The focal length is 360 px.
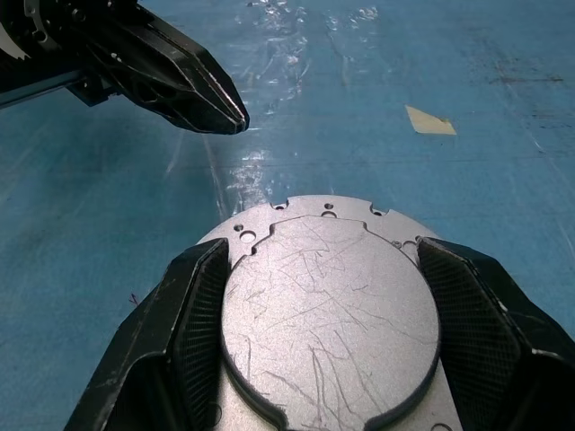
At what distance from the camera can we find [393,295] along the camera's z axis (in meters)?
0.08

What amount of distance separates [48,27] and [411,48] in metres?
0.25

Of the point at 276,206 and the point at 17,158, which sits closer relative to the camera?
the point at 276,206

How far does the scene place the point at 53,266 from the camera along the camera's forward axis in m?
0.15

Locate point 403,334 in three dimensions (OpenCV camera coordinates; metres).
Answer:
(0.026, 0.025, 0.076)

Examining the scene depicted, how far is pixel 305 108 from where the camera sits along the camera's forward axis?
228 millimetres

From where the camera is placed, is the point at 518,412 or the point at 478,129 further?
the point at 478,129

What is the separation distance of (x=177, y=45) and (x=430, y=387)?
0.430 feet

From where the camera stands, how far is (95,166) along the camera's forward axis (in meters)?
0.20

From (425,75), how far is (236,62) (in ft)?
0.46

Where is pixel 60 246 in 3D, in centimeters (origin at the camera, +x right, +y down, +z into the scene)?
(-10.2, 1.4, 16.2)

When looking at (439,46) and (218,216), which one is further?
(439,46)

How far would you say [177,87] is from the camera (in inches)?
4.80

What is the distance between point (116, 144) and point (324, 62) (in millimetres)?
160

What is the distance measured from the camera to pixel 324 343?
0.245 ft

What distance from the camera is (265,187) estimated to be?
18.4cm

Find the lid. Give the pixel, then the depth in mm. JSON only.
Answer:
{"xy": [328, 306], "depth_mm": 81}

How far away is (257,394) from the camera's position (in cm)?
6.8
